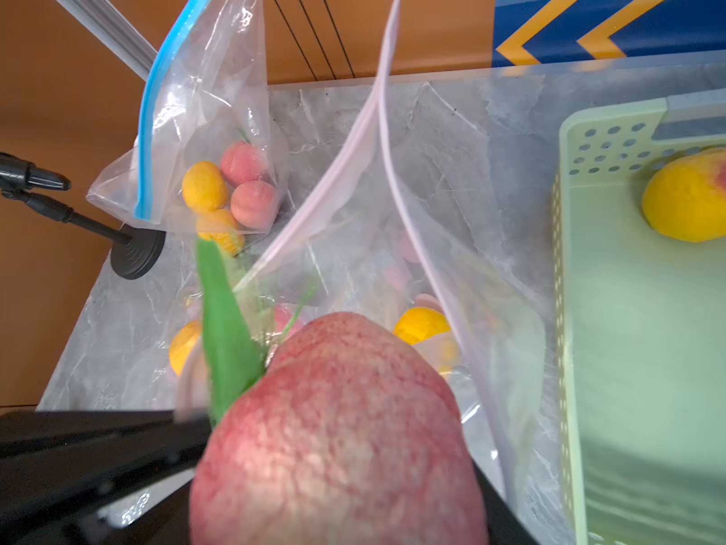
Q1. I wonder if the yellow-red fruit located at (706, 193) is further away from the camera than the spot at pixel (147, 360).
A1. nope

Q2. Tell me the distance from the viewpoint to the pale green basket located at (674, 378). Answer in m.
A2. 0.249m

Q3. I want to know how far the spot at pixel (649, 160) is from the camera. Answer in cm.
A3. 27.3cm

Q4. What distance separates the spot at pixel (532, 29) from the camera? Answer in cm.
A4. 35.6cm

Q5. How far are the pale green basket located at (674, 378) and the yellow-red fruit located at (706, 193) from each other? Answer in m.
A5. 0.128m

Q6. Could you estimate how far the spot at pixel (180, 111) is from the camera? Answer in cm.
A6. 28.3cm

